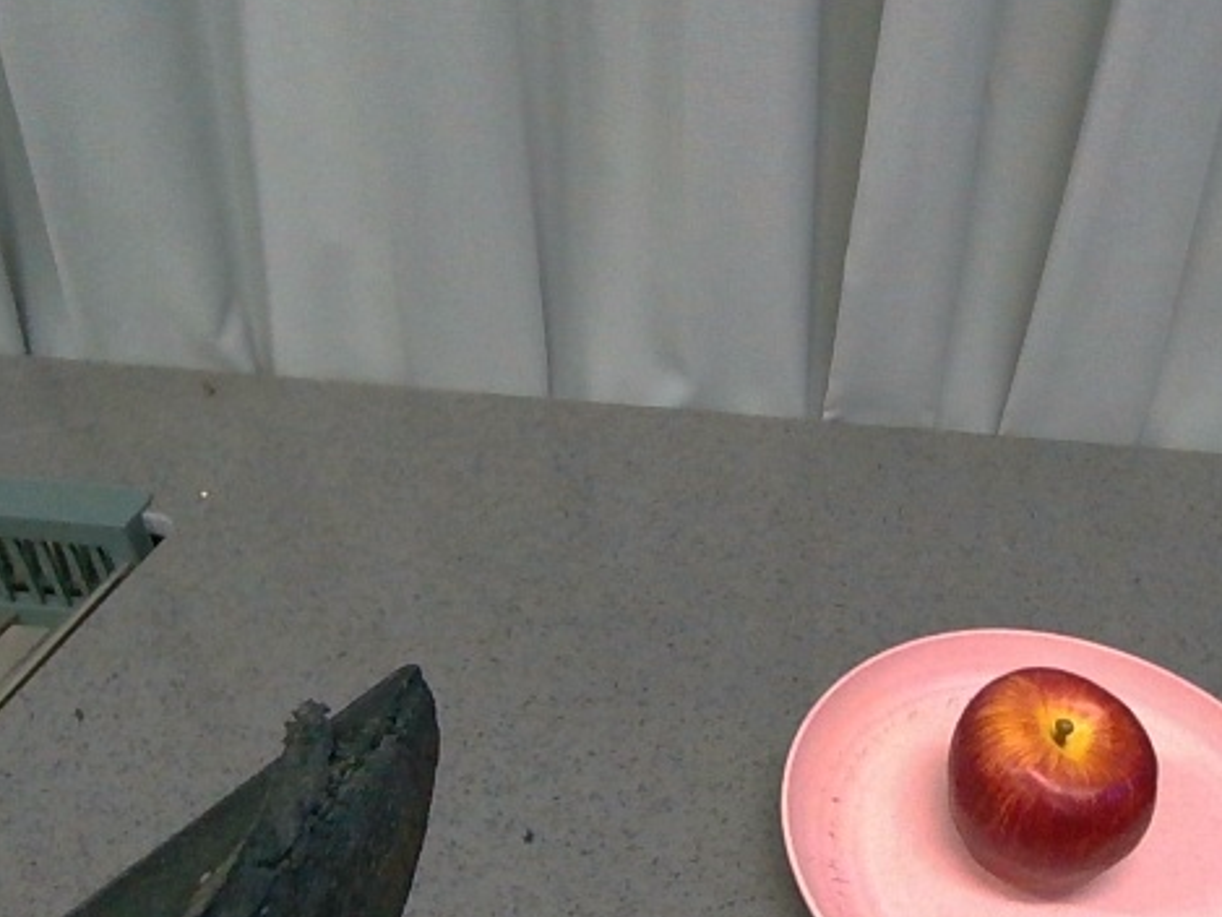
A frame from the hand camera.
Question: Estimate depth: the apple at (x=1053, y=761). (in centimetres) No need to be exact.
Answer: The camera is 38 cm from the apple at (x=1053, y=761).

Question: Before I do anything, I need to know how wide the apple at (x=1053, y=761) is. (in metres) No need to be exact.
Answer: 0.08 m

